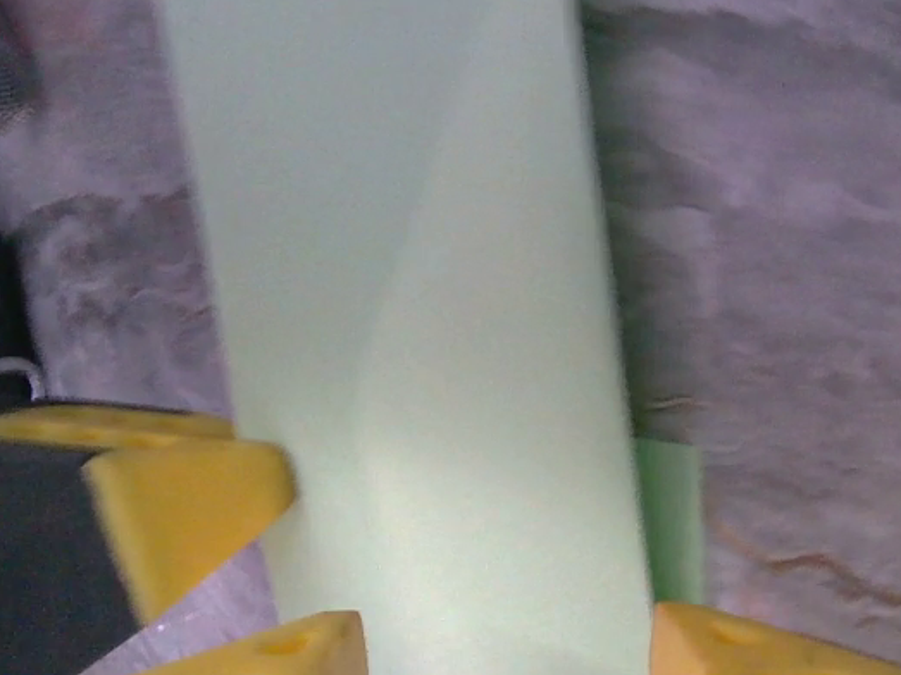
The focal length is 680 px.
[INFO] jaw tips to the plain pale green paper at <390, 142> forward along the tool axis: 2.5in
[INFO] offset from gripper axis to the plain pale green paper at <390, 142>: left by 0.9in and up by 2.3in
